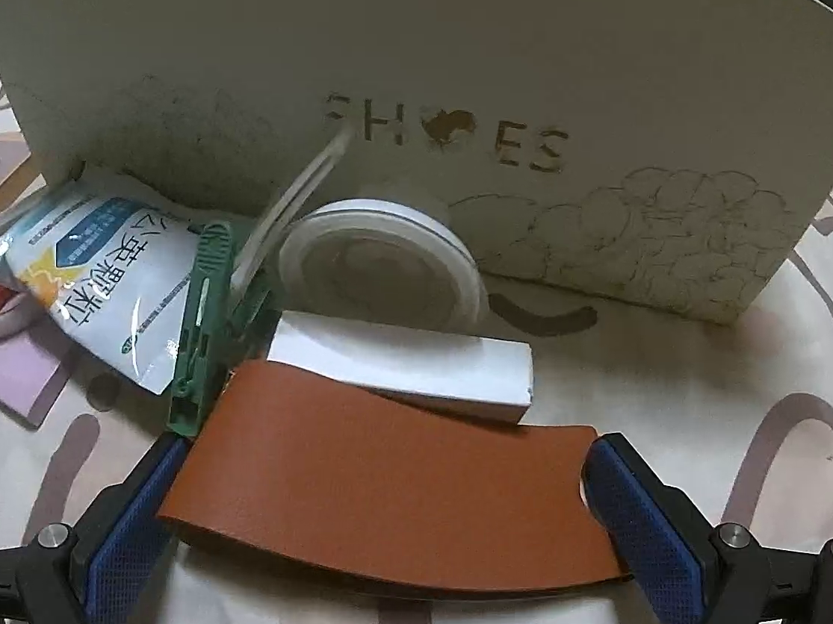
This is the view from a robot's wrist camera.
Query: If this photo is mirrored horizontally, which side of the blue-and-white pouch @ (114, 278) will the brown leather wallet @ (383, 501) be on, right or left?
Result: left
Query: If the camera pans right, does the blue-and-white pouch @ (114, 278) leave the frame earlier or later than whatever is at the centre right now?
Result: earlier
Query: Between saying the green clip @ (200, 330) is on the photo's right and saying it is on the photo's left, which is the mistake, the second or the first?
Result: the first
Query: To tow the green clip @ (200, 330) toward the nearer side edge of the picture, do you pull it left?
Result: yes
